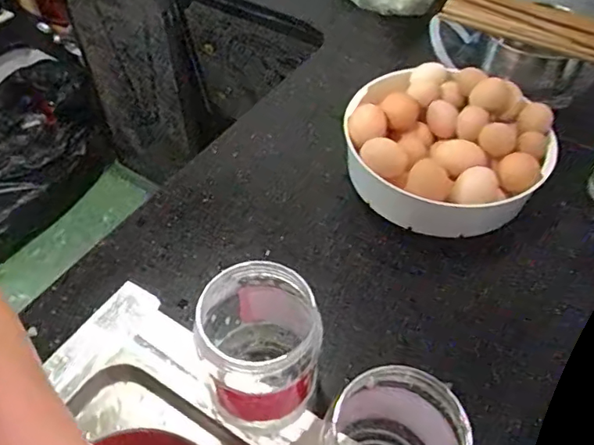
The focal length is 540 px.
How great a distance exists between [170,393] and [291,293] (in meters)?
0.148

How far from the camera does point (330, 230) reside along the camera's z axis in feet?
1.925

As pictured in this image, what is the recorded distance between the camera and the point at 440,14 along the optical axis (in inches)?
26.47

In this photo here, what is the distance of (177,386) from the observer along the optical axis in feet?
1.559

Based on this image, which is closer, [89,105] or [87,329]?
[87,329]

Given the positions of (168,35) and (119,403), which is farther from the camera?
(168,35)

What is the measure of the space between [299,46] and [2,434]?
78.4cm

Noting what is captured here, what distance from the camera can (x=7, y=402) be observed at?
0.309 metres

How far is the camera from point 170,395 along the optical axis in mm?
477

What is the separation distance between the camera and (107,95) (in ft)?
4.487

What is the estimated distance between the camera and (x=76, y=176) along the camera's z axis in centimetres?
163.6

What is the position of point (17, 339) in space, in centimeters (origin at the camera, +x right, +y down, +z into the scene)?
(-16.9, 7.1, 32.5)

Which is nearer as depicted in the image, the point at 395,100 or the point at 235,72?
the point at 395,100

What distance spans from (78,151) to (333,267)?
1313 millimetres

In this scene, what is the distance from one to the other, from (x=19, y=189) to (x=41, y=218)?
4.48 inches

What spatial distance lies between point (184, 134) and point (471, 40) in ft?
2.624

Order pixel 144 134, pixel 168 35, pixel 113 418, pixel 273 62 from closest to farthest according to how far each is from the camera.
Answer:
pixel 113 418 < pixel 273 62 < pixel 168 35 < pixel 144 134

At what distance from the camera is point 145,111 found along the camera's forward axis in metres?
1.333

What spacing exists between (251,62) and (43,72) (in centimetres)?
91.8

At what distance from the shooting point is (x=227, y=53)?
1067mm

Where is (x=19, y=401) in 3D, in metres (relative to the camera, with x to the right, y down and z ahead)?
(-0.161, 0.104, 0.312)

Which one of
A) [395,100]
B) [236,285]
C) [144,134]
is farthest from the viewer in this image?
[144,134]

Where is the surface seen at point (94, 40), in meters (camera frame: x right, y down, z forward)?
(-0.476, -0.428, 1.261)
